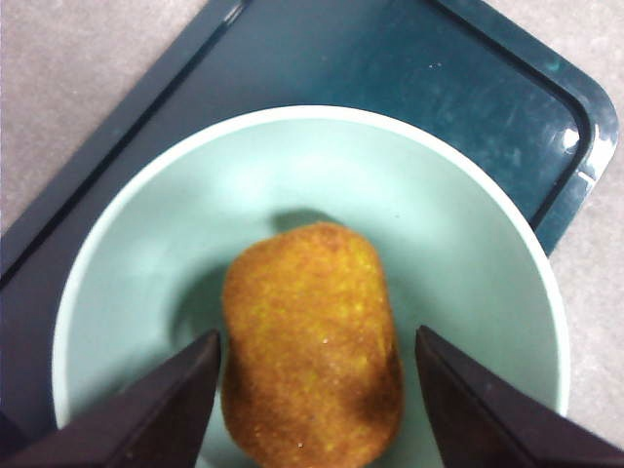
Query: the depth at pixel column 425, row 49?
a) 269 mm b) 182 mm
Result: b) 182 mm
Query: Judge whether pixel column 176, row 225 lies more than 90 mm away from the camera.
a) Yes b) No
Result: a) Yes
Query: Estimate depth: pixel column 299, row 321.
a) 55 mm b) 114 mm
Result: b) 114 mm
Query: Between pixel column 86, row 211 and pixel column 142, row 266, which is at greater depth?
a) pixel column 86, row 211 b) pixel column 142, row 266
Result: a) pixel column 86, row 211
